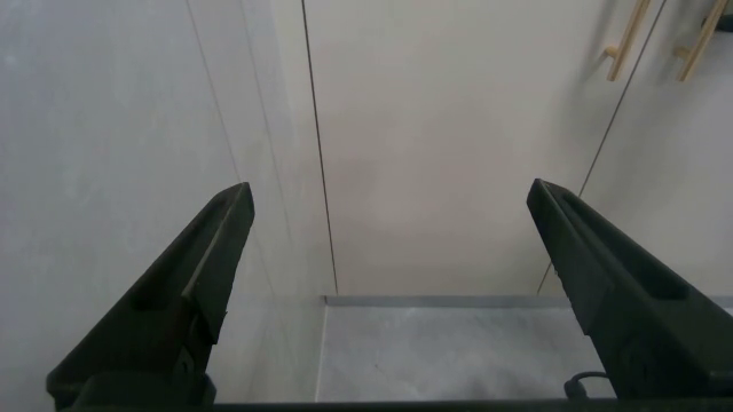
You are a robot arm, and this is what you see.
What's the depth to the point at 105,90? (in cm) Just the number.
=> 15.2
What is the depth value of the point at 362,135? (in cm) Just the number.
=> 48.6
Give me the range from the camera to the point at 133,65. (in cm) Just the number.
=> 16.9
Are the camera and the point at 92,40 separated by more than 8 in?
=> no
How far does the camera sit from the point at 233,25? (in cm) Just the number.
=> 28.7
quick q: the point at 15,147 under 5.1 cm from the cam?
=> no
